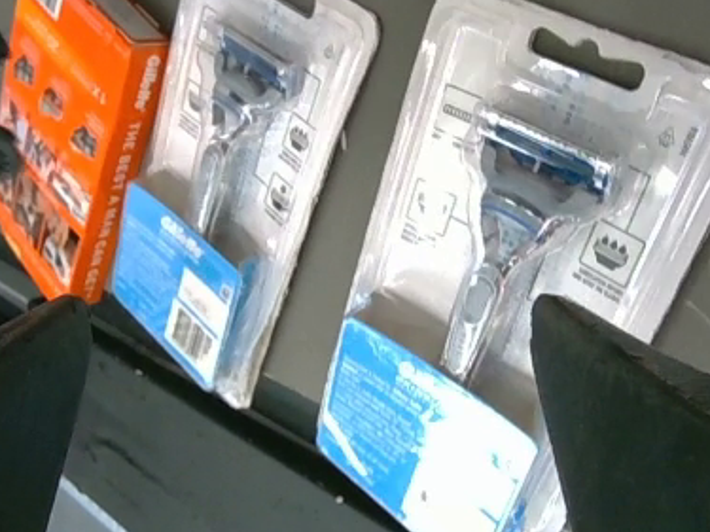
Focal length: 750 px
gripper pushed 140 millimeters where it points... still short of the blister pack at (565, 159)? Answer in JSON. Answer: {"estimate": false}
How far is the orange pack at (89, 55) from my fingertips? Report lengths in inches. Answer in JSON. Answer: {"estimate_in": 9}
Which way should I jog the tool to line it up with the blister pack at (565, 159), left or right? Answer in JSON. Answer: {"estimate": "right"}
